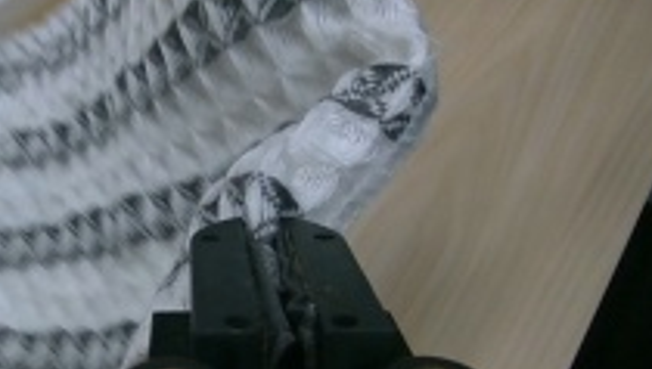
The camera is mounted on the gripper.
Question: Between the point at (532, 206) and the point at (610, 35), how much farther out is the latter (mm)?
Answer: ~56 mm

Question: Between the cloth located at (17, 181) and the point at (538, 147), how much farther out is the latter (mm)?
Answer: ~43 mm

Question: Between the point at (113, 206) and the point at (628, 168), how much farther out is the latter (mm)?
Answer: ~55 mm

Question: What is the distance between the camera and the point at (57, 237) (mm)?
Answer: ~213 mm

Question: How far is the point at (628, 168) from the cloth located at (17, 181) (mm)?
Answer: ~221 mm

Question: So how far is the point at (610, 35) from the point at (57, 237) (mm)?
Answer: ~239 mm

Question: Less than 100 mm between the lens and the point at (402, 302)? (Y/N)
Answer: N

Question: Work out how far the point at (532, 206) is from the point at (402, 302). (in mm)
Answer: ~63 mm

